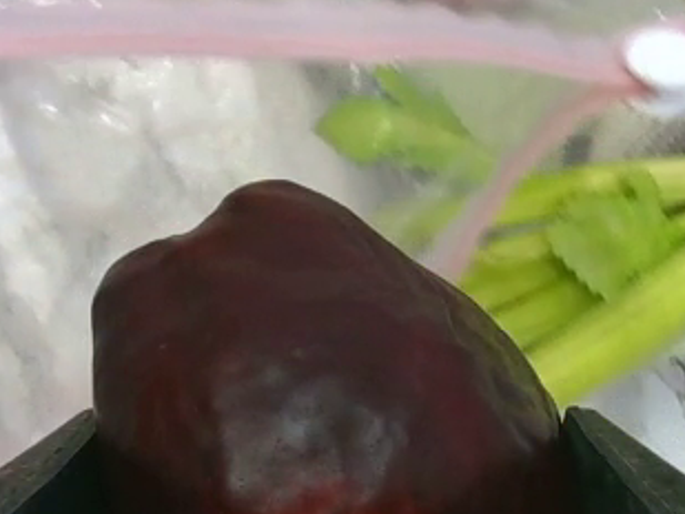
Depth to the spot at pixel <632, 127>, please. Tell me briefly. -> Estimated at 30.3 cm.
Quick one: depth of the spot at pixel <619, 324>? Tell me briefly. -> Looks like 22.9 cm.
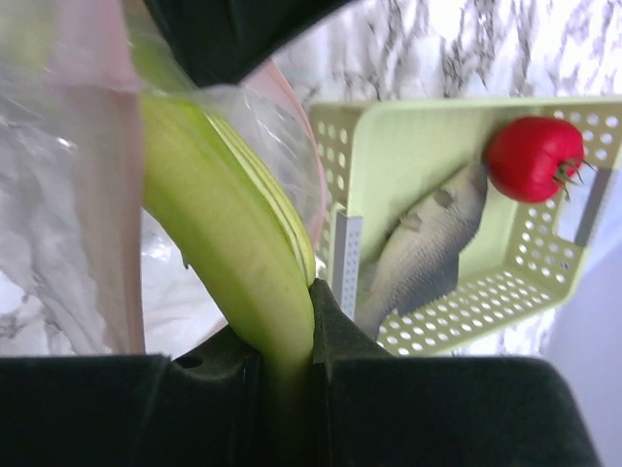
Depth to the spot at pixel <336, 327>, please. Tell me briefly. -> Estimated at 9.3 cm.
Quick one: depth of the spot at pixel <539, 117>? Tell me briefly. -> Looks like 33.5 cm.
